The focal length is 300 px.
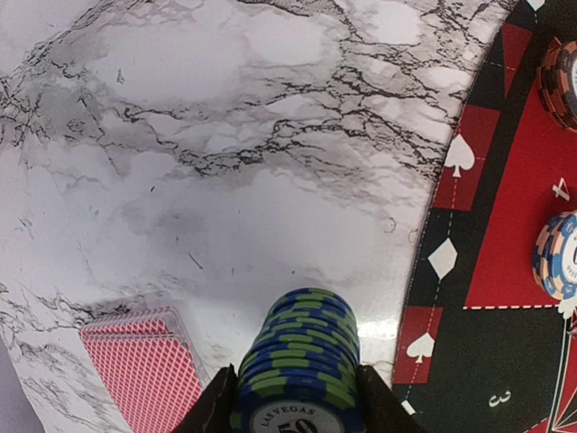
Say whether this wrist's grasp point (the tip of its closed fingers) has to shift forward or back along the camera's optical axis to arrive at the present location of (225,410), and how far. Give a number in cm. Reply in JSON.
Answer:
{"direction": "back", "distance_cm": 1.9}

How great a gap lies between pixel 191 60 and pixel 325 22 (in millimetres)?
57

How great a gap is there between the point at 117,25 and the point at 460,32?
15.6 cm

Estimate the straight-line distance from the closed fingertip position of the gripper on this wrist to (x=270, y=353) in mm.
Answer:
18

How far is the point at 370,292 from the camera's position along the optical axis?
122mm

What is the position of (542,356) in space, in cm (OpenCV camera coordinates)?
(13.5, 7.3, 11.7)

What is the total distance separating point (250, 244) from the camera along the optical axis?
12.3 cm

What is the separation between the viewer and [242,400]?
7.5cm

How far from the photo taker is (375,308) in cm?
12.3

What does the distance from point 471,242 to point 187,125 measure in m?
0.126

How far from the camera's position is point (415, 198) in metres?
0.112

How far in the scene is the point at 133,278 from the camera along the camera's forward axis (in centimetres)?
13.2

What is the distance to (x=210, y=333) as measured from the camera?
5.24 inches

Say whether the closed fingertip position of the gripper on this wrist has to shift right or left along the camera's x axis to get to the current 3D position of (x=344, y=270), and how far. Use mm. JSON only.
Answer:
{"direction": "right", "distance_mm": 19}

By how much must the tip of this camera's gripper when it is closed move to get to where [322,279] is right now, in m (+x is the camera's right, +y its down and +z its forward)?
(0.010, -0.030, 0.030)

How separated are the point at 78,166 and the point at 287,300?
0.396 ft

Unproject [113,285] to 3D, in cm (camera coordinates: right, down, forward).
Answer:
(-9.3, 3.2, 13.5)

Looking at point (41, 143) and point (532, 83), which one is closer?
point (532, 83)

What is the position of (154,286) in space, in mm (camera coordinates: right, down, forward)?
(-66, 30, 132)

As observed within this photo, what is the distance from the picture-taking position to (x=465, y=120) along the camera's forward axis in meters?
0.102

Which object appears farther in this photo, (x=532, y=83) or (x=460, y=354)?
(x=460, y=354)

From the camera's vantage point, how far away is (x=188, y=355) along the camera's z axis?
0.384 ft

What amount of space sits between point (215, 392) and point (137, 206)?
8.9cm

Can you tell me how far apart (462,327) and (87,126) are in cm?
20.0
